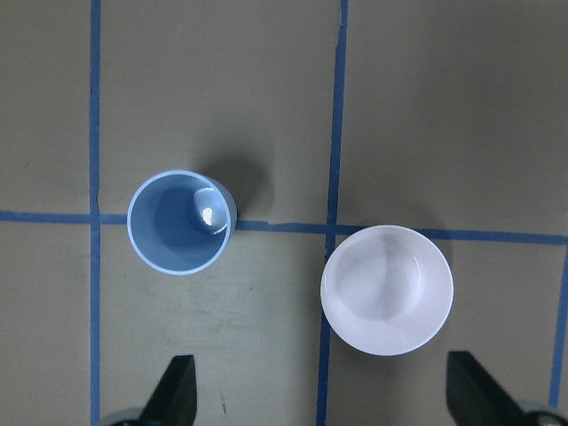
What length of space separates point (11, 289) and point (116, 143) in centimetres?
19.2

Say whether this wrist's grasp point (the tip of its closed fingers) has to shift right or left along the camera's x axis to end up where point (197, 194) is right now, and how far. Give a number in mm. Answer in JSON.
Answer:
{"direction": "left", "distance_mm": 103}

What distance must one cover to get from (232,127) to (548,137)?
0.309 m

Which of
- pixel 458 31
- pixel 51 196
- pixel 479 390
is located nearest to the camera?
pixel 479 390

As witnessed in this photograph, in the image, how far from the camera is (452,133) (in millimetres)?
400

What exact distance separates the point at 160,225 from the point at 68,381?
8.50 inches

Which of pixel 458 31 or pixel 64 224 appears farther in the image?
pixel 64 224

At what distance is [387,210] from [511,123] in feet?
0.476

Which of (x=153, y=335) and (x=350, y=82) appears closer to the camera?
(x=350, y=82)

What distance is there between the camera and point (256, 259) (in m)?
0.418

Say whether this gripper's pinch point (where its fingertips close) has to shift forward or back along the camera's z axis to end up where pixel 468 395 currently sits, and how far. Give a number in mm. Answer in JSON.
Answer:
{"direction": "back", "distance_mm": 32}

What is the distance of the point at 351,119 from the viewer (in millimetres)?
401

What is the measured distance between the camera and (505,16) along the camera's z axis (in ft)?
1.269

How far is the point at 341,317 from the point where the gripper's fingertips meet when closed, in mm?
258

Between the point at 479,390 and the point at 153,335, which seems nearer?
the point at 479,390

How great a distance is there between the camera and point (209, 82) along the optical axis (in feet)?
1.315

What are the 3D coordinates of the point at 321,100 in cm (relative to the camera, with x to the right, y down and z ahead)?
(3.3, -10.9, 40.0)

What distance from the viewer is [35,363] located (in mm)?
435

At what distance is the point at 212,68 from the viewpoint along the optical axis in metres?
0.399

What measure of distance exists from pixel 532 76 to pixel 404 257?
212mm

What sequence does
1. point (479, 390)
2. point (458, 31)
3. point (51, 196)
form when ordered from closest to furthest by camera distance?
point (479, 390) < point (458, 31) < point (51, 196)

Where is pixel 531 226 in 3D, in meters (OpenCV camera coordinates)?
(0.242, 0.014, 0.407)

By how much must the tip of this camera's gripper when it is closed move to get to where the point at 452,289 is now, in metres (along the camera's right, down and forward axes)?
(0.136, 0.012, 0.210)

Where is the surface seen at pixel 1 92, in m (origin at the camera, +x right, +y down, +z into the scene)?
(-0.286, -0.119, 0.406)

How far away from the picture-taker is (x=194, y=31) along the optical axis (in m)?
0.396

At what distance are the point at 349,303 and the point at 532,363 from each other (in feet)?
0.659

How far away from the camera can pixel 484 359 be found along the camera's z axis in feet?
1.388
